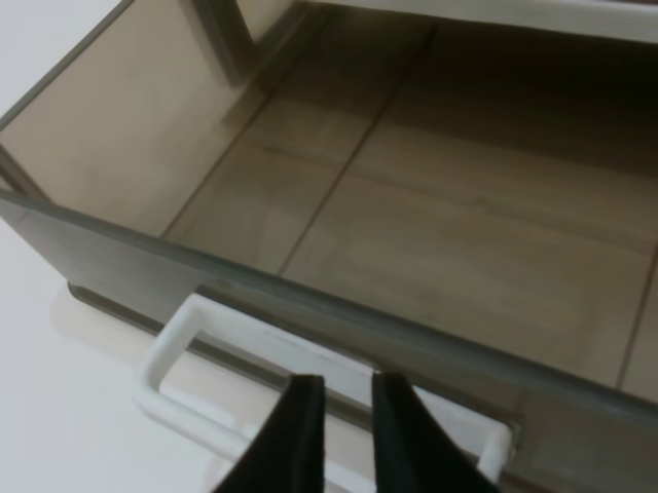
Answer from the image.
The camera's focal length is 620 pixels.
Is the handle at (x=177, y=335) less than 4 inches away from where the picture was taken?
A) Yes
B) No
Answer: B) No
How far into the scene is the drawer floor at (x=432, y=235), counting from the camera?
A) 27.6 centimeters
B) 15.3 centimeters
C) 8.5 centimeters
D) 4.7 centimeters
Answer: A) 27.6 centimeters
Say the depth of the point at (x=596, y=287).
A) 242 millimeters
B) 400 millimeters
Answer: A) 242 millimeters
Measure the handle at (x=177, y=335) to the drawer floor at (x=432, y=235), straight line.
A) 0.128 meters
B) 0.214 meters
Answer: A) 0.128 meters
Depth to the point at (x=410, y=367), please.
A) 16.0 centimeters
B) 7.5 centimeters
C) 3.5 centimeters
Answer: A) 16.0 centimeters
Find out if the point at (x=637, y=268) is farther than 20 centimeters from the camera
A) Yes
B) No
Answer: A) Yes
